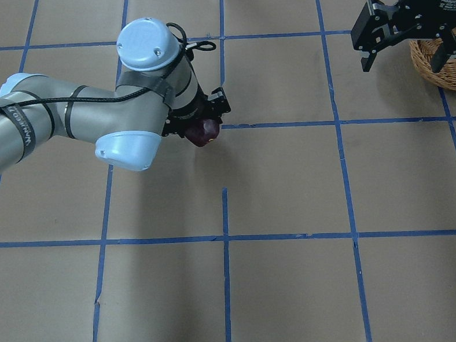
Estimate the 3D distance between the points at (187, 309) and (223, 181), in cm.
25.1
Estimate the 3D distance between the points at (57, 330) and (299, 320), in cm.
43.8
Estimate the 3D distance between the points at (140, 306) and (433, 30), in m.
0.65
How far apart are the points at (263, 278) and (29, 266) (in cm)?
44.9
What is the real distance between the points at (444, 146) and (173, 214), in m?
0.57
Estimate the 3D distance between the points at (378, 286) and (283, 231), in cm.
19.3
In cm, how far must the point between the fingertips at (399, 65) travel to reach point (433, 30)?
8.0
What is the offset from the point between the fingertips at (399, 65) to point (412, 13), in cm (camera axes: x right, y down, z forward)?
-2.9, -4.2, -9.5
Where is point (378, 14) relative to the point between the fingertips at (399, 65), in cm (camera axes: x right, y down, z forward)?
-6.4, -4.2, -9.0
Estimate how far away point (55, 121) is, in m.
0.52
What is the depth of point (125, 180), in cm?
84.1
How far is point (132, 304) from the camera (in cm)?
74.4
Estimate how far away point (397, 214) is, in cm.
78.6
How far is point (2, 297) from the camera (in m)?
0.77
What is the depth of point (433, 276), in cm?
74.1
